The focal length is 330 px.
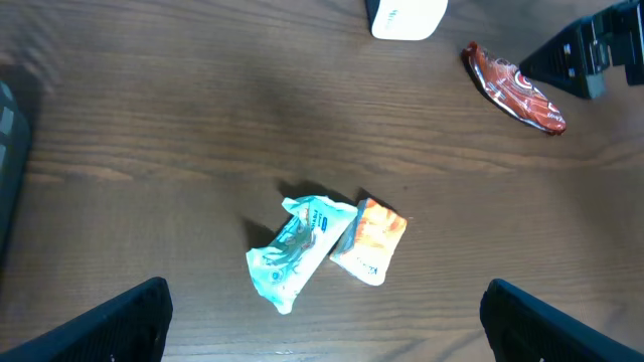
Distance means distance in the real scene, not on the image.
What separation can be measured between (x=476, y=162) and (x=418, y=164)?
0.082 meters

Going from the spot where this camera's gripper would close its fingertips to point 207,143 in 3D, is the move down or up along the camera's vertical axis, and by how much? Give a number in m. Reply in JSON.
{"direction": "up", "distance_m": 0.074}

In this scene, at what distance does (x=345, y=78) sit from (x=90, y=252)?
1.071 feet

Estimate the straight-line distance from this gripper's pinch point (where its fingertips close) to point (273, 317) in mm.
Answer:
247

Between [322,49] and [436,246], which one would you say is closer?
[436,246]

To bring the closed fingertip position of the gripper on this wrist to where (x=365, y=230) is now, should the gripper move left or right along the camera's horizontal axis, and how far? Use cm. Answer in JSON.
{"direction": "right", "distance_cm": 4.1}

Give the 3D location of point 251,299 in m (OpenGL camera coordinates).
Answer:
(-0.072, -0.114, -0.316)

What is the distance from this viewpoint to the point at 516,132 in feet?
1.447

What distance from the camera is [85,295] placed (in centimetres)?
28.7

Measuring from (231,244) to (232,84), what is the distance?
0.179 m

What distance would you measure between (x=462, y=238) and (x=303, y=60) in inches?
11.23

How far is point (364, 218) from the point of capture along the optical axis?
12.97 inches

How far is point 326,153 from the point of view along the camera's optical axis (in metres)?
0.373

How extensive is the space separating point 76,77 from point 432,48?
426 millimetres

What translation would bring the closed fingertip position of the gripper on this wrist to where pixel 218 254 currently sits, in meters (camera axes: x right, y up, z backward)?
(-0.103, -0.038, -0.224)

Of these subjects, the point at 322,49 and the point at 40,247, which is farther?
the point at 322,49

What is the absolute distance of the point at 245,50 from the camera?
385 mm

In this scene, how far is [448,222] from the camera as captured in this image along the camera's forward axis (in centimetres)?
38.3

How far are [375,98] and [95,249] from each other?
0.339 m

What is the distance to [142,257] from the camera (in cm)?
30.4

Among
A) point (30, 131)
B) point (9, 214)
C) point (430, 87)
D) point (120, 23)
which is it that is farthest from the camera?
point (430, 87)

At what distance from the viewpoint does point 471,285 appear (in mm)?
369

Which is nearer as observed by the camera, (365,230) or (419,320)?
(365,230)

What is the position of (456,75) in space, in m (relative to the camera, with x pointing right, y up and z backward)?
(0.179, 0.144, -0.444)

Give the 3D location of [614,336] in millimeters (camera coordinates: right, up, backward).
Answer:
(348, -187, -390)

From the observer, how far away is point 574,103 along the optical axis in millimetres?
479

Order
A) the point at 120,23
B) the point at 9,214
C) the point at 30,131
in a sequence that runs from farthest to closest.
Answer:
the point at 120,23 > the point at 30,131 > the point at 9,214
